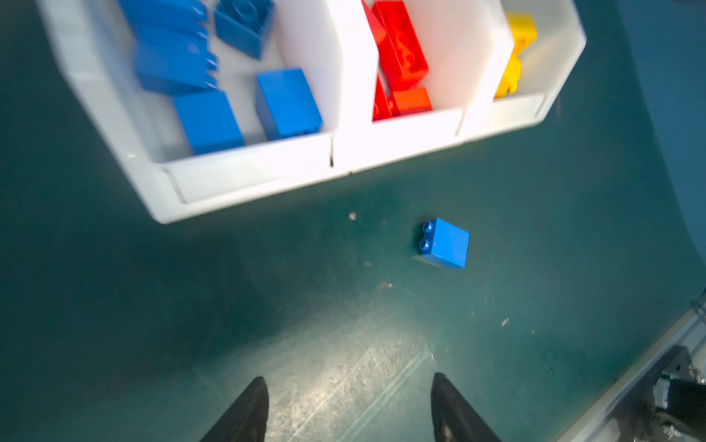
With x increasing rightward, is the step dx from the image centre to the small blue brick at (209,123) positive?
1: no
2: yes
-> 1
Scanning this photo from top to bottom, which of the small blue brick at (209,123) or the blue lego at (445,241) do you reach last?
1: the small blue brick
2: the blue lego
-> 2
Supposing the image were spun a quarter turn twice, would the blue lego at (445,241) lie to the right or left of the small blue brick at (209,123)?
1: left
2: right
-> 1
